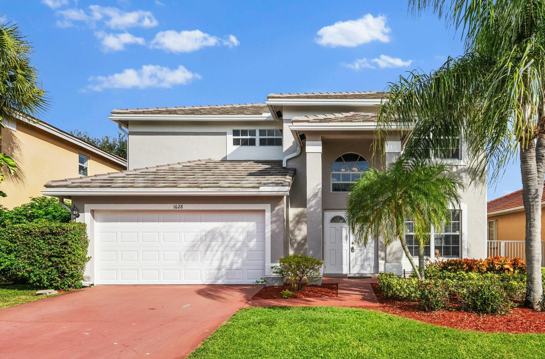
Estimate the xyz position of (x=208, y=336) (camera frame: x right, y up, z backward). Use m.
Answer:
(-1.04, -2.54, -7.57)

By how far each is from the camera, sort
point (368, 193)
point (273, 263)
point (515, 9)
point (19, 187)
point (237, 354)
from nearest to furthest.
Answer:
point (237, 354) → point (515, 9) → point (368, 193) → point (273, 263) → point (19, 187)

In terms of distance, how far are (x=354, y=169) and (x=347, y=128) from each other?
2.22 m

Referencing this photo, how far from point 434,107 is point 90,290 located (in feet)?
32.6

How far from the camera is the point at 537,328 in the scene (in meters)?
7.89

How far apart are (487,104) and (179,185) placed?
331 inches

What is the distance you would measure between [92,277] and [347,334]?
883cm

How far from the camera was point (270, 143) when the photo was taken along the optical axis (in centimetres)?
1773

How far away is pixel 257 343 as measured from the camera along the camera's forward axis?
6.91 m

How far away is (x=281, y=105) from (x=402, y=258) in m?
6.45

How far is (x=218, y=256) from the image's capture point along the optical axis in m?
13.5

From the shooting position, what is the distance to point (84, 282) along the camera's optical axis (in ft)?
43.6

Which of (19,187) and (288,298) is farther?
(19,187)

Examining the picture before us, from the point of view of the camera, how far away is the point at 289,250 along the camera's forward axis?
14.7 metres

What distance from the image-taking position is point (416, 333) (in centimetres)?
747

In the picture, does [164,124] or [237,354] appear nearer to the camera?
[237,354]

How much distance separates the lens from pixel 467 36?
928 cm

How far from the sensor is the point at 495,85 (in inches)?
320

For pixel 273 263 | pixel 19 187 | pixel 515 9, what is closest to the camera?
pixel 515 9

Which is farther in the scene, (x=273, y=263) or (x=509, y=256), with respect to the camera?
(x=509, y=256)

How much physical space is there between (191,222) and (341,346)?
25.1ft

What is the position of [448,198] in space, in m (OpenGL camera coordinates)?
(4.23, -0.46, -11.25)

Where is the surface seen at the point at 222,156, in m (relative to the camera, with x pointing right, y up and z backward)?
(-1.94, 0.90, -17.78)
